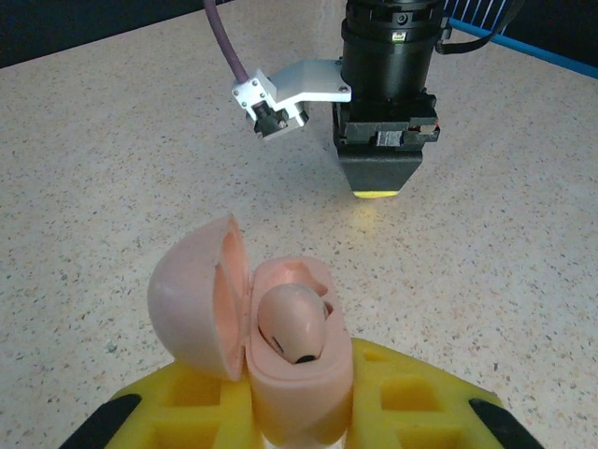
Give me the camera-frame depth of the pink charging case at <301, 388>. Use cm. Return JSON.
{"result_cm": 6.0}

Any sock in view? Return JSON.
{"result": false}

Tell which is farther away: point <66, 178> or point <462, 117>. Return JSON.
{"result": "point <462, 117>"}

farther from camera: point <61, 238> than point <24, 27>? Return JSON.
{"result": false}

